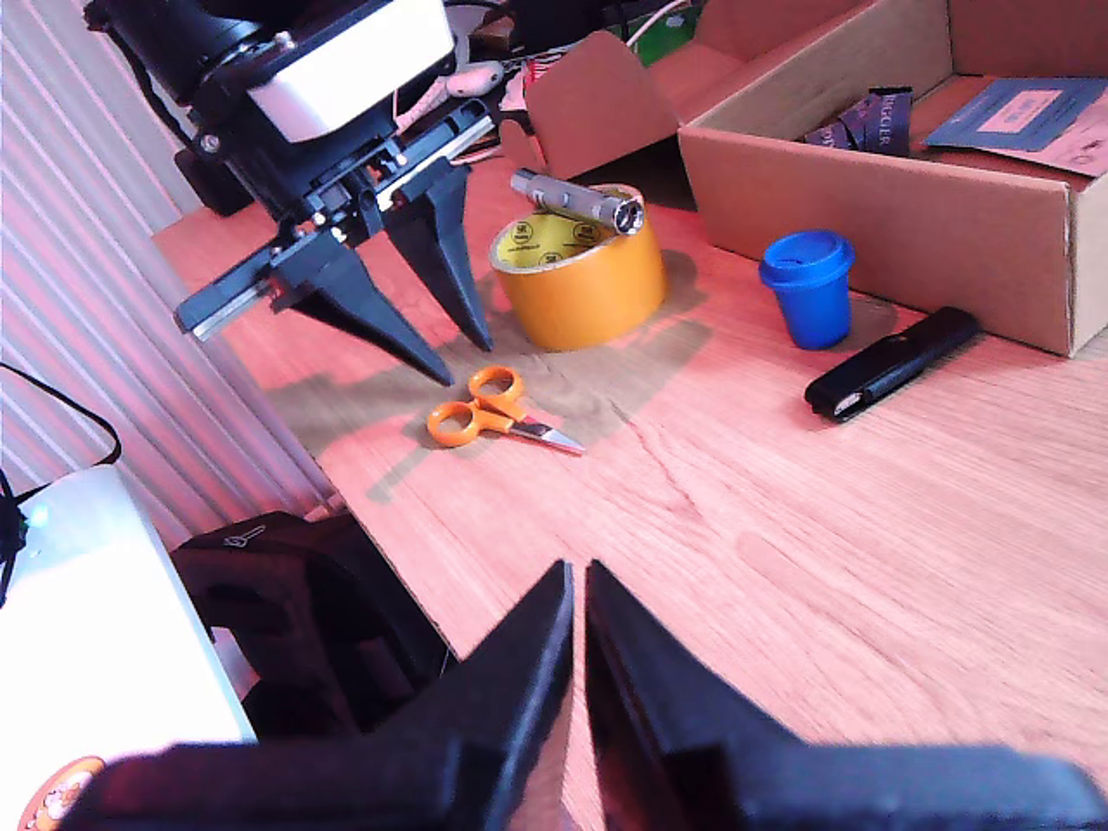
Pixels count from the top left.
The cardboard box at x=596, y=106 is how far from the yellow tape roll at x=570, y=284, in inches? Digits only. 5.9
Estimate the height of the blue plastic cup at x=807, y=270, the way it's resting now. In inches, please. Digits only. 1.6
